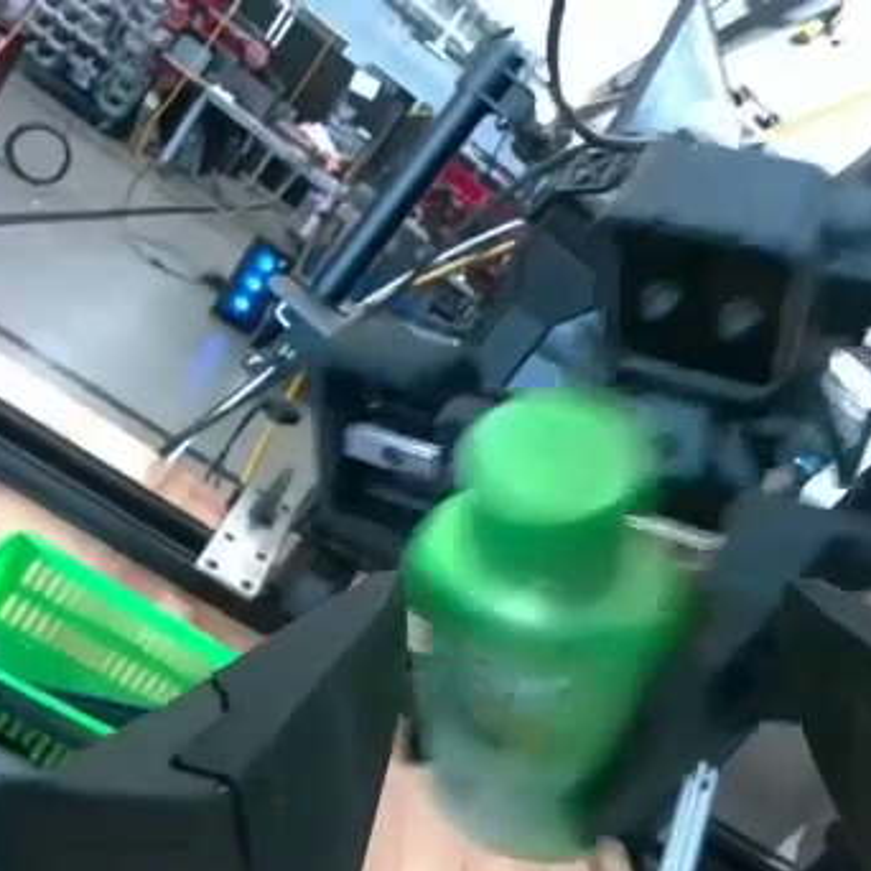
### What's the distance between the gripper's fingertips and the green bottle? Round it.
1cm

